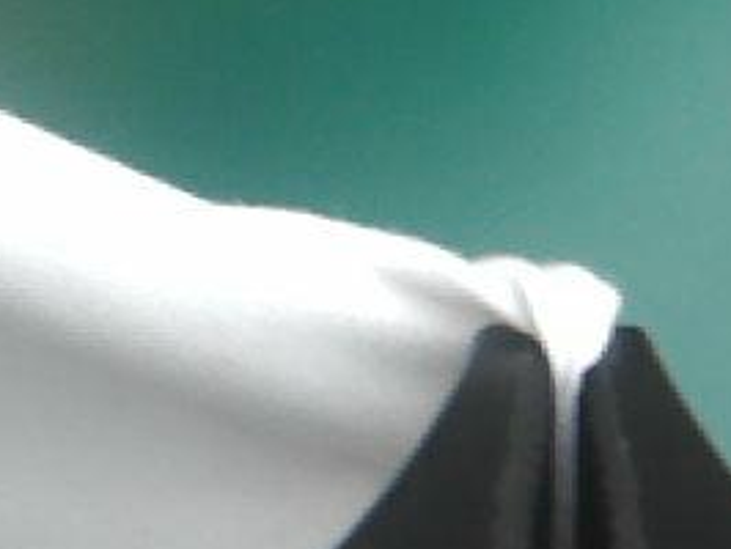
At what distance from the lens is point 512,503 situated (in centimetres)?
9.0

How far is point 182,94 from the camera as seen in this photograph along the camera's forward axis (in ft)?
1.858

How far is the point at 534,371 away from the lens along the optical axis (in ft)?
0.355

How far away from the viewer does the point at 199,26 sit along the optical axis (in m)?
0.582

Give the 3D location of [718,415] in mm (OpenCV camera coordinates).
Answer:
(130, 53, 503)

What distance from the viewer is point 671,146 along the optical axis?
55.5 cm

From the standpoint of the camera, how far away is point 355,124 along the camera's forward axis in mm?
560

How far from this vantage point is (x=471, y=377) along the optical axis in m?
0.108

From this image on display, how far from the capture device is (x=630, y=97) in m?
0.566

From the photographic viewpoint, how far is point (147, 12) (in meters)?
0.586

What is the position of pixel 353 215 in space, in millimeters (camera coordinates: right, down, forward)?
(-5, -23, 541)

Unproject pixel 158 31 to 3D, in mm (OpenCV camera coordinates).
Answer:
(-87, -103, 581)
